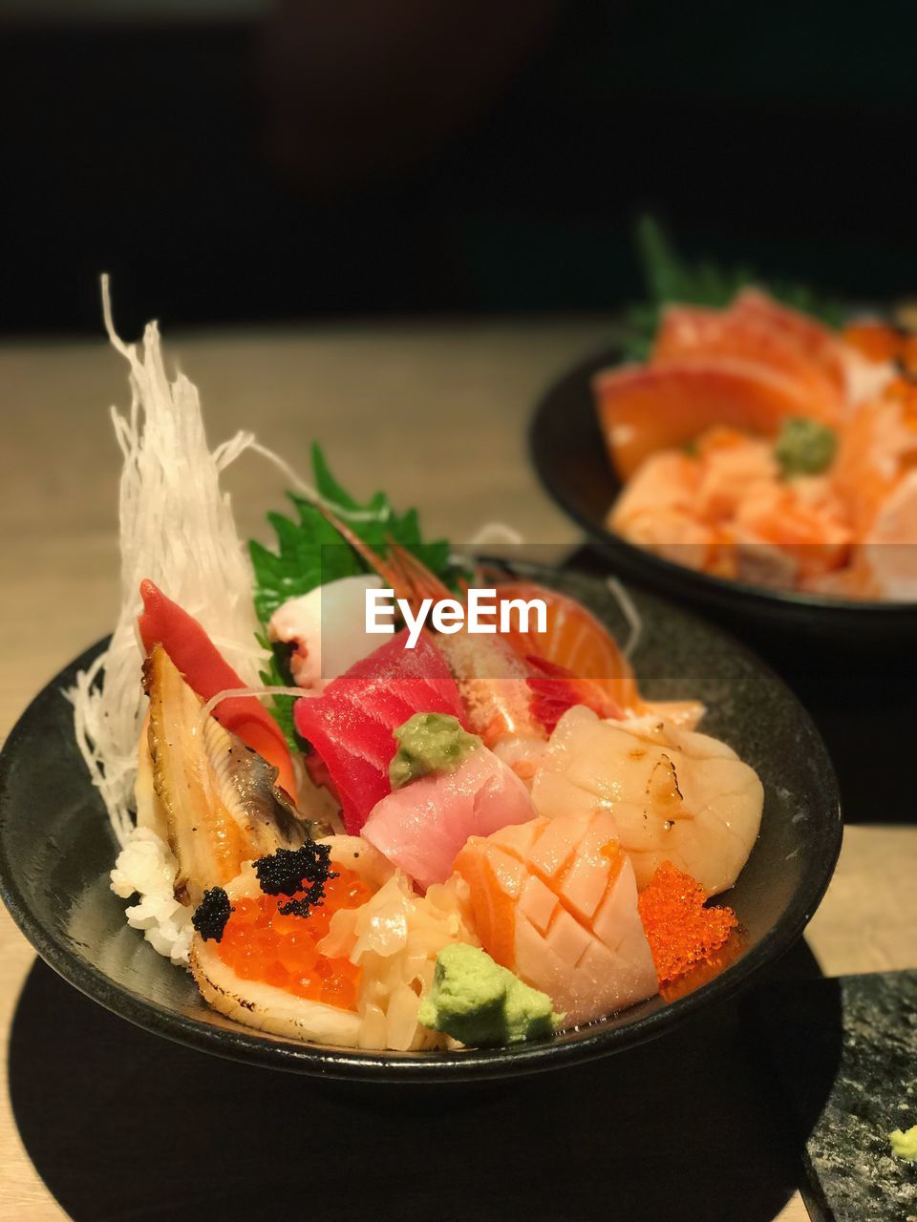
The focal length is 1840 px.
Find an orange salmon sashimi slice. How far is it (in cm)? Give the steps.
Position in the image: (693, 406)
Edges: (601, 415), (838, 410)
Size in the image = √((838 - 601)² + (415 - 410)²) = 237 px
Physical size ≈ 8.2 cm
Depth = focal length × physical size / size in the image = 1840 × 8.2 / 237 = 63.7 cm
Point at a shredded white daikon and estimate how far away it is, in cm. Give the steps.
Position in the image: (164, 555)
Edges: (120, 843), (154, 326)
Size in the image = √((154 - 120)² + (843 - 326)²) = 518 px
Physical size ≈ 12.5 cm
Depth = focal length × physical size / size in the image = 1840 × 12.5 / 518 = 44.4 cm
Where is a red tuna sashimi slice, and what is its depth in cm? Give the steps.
Position in the image: (374, 719)
Edges: (332, 782), (428, 638)
Size in the image = √((428 - 332)² + (782 - 638)²) = 173 px
Physical size ≈ 3.9 cm
Depth = focal length × physical size / size in the image = 1840 × 3.9 / 173 = 41.5 cm
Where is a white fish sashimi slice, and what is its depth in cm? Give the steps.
Position in the image: (446, 815)
Edges: (379, 850), (519, 779)
Size in the image = √((519 - 379)² + (850 - 779)²) = 157 px
Physical size ≈ 3.4 cm
Depth = focal length × physical size / size in the image = 1840 × 3.4 / 157 = 39.8 cm
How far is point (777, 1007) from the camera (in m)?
0.421
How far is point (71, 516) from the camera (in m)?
0.640
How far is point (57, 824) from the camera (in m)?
0.415
